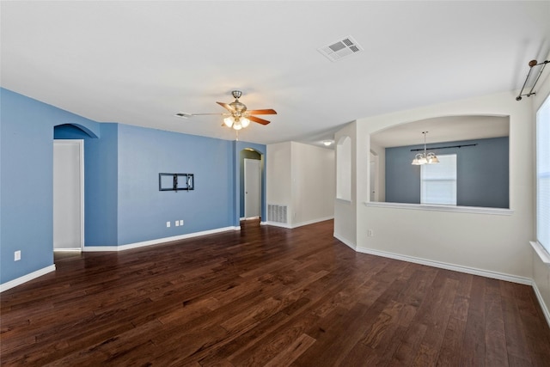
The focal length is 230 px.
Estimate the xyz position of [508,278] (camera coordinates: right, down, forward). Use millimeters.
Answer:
(3202, 1297, 3213)

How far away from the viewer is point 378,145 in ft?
26.1

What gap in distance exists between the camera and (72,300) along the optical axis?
2758 millimetres

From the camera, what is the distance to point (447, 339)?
2.03 m

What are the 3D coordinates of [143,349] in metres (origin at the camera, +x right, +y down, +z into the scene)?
(-1.07, 1.36, 1.91)

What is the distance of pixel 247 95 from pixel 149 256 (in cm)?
341

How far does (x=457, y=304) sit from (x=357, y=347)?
4.95 feet

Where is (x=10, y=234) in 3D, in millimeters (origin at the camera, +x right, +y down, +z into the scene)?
(-3496, 671, 3098)

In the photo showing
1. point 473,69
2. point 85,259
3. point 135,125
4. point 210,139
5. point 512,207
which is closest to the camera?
point 473,69

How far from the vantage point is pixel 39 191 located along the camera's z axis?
11.5 feet

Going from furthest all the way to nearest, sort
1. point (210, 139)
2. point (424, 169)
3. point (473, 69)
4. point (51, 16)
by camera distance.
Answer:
point (424, 169)
point (210, 139)
point (473, 69)
point (51, 16)

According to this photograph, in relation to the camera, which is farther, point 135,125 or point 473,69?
point 135,125

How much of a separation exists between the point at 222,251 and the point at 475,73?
4674 mm

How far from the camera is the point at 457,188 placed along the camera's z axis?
7043 millimetres

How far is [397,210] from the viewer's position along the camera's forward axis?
416 centimetres

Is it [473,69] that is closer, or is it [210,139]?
[473,69]

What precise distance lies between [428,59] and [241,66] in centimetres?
190

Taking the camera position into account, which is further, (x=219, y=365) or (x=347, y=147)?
(x=347, y=147)

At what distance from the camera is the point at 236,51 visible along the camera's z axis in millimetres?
2180

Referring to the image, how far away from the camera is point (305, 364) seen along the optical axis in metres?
1.75

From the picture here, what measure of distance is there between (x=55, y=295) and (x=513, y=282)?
593 cm

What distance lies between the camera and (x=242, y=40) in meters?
2.01

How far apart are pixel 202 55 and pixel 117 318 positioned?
2.74 meters
